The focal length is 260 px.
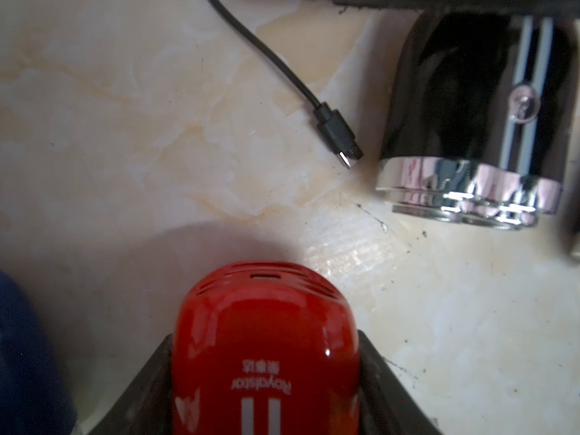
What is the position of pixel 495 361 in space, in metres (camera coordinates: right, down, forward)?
(0.094, 0.063, 0.139)

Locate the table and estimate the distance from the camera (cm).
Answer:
(82,139), 7.9 cm

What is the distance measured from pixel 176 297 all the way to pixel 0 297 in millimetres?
49

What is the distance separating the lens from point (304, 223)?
0.341ft

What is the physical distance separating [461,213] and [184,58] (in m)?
0.101

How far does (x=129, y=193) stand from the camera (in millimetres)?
85

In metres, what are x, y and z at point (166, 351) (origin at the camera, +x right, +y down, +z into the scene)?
(-0.035, 0.035, 0.072)

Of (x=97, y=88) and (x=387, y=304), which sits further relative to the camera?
(x=387, y=304)

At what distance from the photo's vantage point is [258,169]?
9.6 centimetres

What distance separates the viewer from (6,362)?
6.3 centimetres

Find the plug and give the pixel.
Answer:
[336,133]

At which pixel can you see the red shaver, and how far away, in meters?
[264, 311], 0.063 meters

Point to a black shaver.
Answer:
(475, 98)

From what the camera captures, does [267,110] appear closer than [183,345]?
No

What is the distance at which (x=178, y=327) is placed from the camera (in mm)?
66

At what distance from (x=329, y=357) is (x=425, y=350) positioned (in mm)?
83

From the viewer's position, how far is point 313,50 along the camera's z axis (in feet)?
0.315

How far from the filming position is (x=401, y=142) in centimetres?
8.8

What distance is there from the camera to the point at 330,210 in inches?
4.18

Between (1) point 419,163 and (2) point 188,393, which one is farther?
(1) point 419,163

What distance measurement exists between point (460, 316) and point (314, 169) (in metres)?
0.092
